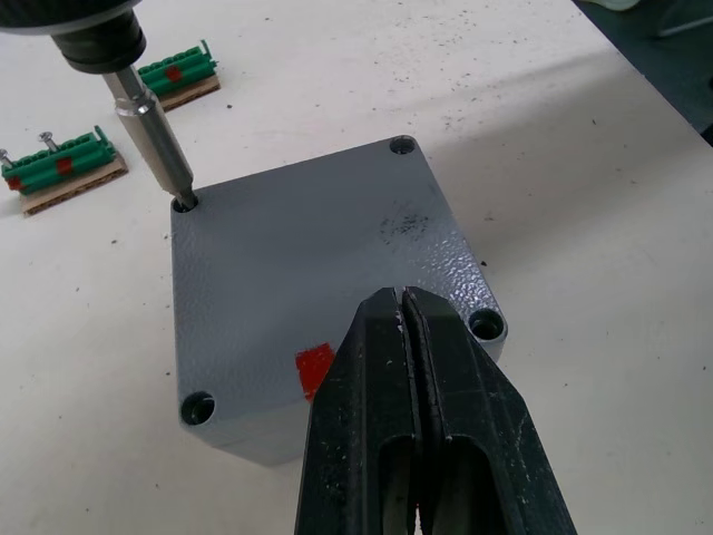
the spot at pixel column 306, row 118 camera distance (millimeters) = 223
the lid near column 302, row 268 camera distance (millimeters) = 113
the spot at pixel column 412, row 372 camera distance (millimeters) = 70
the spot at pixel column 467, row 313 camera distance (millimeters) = 103
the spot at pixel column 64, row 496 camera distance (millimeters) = 138
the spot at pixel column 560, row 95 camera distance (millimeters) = 217
